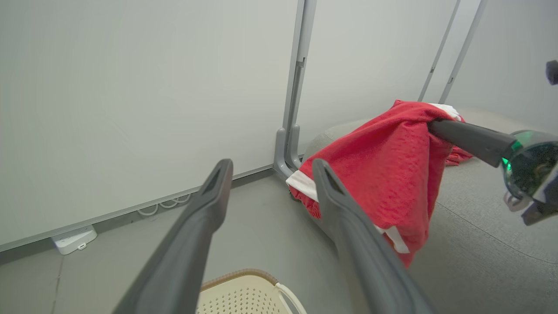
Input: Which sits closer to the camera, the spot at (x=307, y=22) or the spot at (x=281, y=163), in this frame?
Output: the spot at (x=307, y=22)
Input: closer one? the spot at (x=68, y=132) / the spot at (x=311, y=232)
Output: the spot at (x=68, y=132)
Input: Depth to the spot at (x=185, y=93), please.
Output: 575 millimetres
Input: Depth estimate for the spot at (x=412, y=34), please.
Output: 1054 millimetres
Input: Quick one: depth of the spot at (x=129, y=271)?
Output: 542 millimetres
